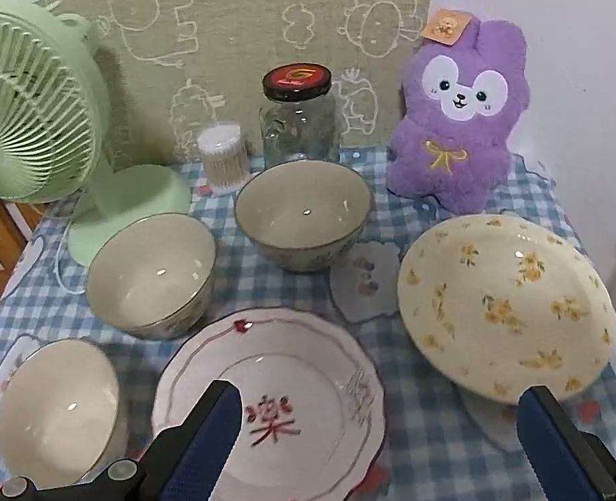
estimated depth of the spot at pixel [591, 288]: 32.7 cm
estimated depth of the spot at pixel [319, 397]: 31.4 cm
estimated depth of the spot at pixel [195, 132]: 53.3 cm
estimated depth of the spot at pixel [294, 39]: 43.8 cm
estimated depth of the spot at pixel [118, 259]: 37.0 cm
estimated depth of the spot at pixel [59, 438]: 28.3 cm
